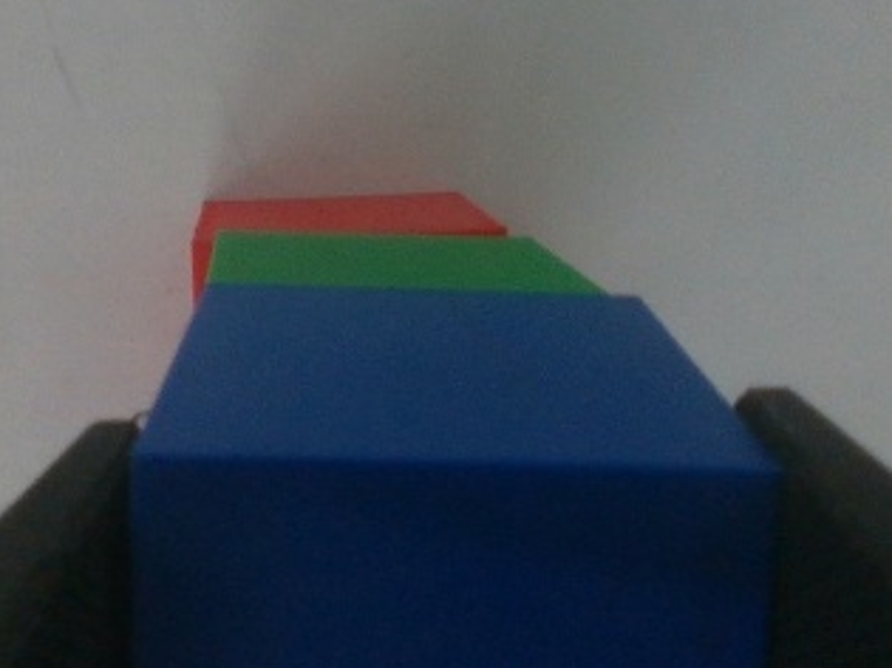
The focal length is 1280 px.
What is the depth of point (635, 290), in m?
0.26
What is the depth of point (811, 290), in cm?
25.9
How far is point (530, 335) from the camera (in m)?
0.14
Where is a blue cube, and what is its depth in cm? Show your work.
Pixel: (454, 482)
Edge pixels: (131, 484), (777, 484)
Apparent size = 777 - 131 = 646 px
True size ≈ 5.2 cm
Depth = focal length * true size / apparent size = 1280 * 5.2 / 646 = 10.3 cm
